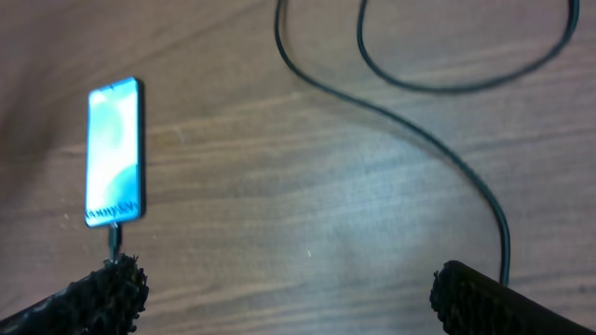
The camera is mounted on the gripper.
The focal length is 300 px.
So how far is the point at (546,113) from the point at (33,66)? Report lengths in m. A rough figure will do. 0.58
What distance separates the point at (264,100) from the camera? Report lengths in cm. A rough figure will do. 29
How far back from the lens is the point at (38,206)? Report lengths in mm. 357
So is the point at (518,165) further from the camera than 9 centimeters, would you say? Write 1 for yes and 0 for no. 1
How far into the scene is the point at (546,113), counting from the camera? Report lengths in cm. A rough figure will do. 21
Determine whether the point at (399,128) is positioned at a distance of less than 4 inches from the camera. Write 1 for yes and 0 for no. 0
